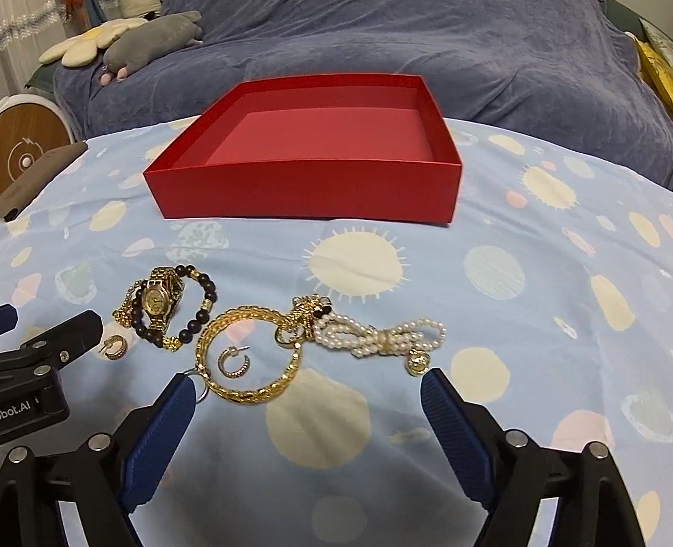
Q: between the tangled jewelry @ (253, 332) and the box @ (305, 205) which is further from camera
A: the box
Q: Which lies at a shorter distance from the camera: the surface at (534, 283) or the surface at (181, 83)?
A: the surface at (534, 283)
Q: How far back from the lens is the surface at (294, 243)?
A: 22.3 cm
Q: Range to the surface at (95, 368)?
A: 15.7 cm
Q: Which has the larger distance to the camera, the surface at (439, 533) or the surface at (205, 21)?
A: the surface at (205, 21)
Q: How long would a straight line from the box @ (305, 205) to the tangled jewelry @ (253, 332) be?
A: 10.1 cm
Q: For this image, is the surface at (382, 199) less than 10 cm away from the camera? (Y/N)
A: N
